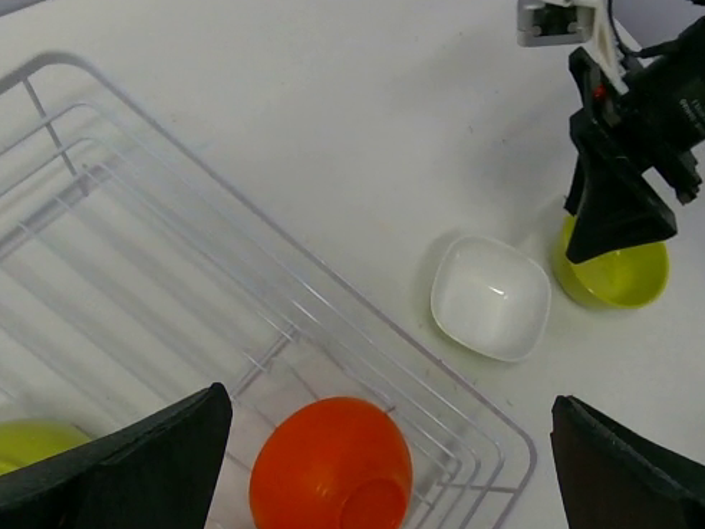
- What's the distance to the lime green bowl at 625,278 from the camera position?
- It's about 55.1 centimetres away.
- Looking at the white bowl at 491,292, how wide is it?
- 10.7 centimetres, roughly.
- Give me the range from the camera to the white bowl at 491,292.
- 52.0 centimetres from the camera.
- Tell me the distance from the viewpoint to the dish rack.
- Its depth is about 42.5 centimetres.
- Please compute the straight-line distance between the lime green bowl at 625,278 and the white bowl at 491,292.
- It's about 14.1 centimetres.
